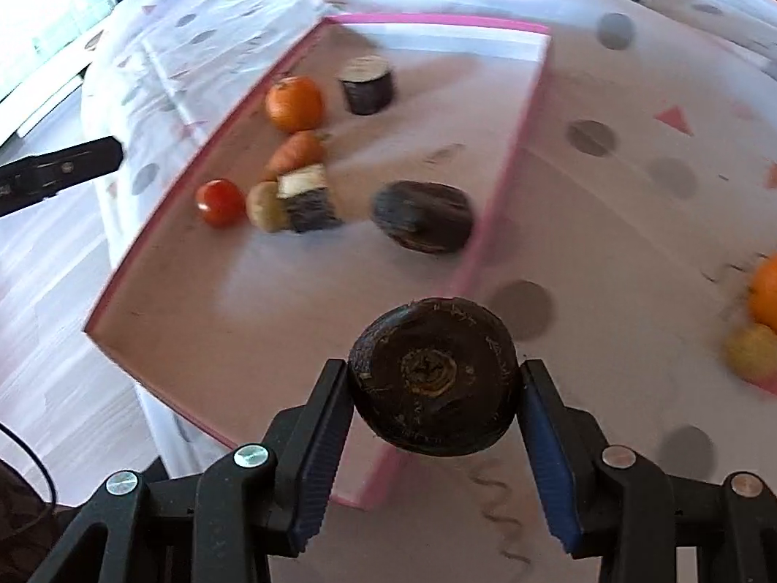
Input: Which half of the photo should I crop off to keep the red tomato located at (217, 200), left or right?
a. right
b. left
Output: a.
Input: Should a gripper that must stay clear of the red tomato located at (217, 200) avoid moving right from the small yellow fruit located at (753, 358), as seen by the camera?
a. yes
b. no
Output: b.
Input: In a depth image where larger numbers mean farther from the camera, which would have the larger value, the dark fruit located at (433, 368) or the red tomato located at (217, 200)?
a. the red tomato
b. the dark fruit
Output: a.
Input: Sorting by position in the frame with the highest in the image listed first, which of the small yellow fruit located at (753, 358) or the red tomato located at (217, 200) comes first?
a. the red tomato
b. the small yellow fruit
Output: a.
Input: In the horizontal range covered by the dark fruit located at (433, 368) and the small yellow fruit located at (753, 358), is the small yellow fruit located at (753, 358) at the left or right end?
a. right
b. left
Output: a.
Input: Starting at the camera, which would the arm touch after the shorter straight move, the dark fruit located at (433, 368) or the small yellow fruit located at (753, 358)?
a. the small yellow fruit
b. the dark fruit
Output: b.
